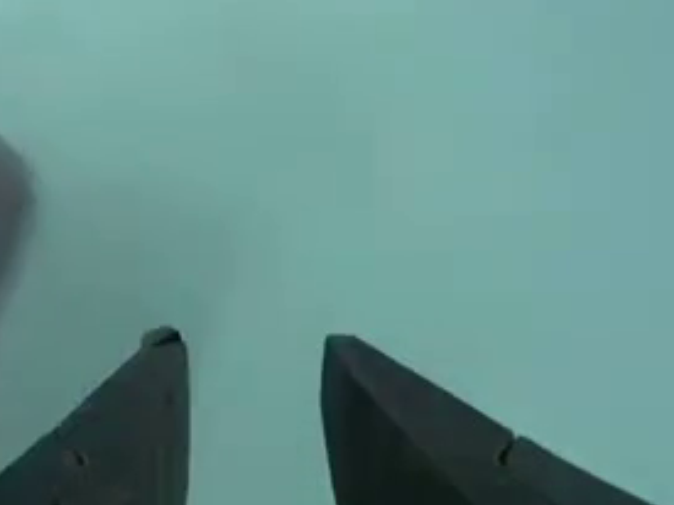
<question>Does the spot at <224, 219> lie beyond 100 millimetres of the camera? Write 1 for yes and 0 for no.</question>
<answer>1</answer>
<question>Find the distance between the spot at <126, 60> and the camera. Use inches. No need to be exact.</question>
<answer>About 11 inches.</answer>
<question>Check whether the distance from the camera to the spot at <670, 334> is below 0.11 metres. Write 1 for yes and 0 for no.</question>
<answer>0</answer>
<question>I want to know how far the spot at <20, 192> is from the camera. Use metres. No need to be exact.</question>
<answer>0.28 metres from the camera.</answer>
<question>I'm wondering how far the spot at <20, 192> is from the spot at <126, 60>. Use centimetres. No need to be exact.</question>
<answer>The distance is about 6 centimetres.</answer>
